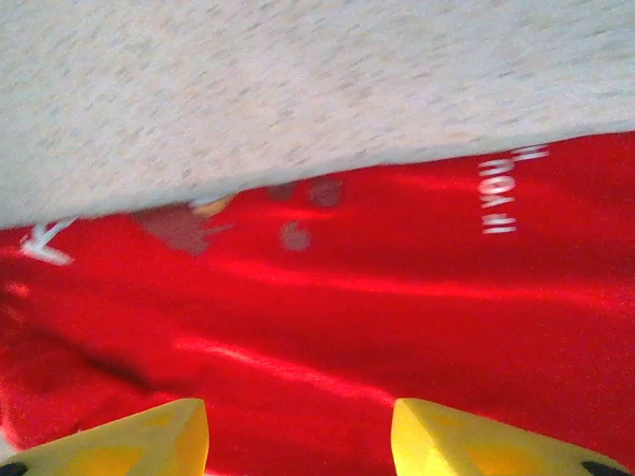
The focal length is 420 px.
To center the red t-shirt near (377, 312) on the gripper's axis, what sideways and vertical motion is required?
Shift 41 mm to the right and 45 mm down.
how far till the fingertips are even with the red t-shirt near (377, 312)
Approximately 113 mm.
